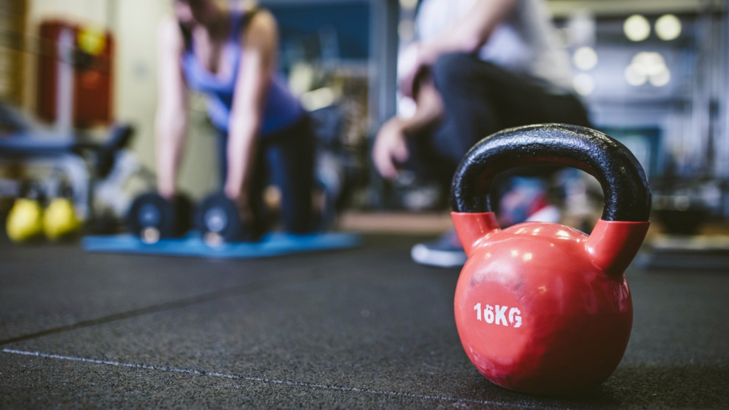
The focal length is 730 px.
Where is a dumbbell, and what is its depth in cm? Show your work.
Pixel: (159, 216)
Edges: (125, 220), (191, 213)
Span in the image = √((191 − 125)² + (220 − 213)²) = 66 px
Physical span ≈ 28.5 cm
Depth = focal length × physical span ÷ span in the image = 730 × 28.5 ÷ 66 = 315.2 cm
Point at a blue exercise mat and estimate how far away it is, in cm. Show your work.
Pixel: (223, 249)
Edges: (81, 245), (361, 243)
Span in the image = √((361 − 81)² + (245 − 243)²) = 280 px
Physical span ≈ 118.6 cm
Depth = focal length × physical span ÷ span in the image = 730 × 118.6 ÷ 280 = 309.2 cm
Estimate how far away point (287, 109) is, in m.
3.415
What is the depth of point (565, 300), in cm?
141.1
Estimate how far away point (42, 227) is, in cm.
339.7
